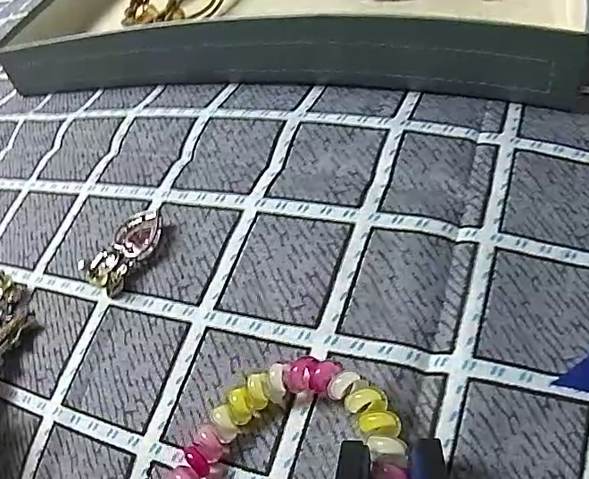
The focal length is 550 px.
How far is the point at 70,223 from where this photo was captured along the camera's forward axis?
20.6 cm

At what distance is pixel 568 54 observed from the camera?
6.46 inches

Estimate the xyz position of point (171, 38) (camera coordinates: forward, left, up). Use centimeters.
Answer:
(21.9, 5.4, 8.5)

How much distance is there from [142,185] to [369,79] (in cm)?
9.5

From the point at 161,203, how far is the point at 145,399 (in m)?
0.07

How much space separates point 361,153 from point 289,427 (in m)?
0.10

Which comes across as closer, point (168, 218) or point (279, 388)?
point (279, 388)

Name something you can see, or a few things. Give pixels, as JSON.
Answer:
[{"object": "pink-and-yellow beaded bracelet", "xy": [258, 426]}]

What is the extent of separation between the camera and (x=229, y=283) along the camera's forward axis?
0.554 ft

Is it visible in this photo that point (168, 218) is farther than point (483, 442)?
Yes

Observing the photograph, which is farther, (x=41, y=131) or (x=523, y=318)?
(x=41, y=131)

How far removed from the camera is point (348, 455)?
0.10 m

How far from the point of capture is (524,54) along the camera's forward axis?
0.17m

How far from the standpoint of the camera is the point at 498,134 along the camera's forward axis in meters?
0.18

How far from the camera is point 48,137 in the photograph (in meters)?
0.25

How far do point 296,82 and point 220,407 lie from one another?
0.14 meters

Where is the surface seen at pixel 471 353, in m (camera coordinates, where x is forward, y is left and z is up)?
(0.136, -0.046, -0.029)

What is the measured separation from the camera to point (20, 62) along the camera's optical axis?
0.849ft
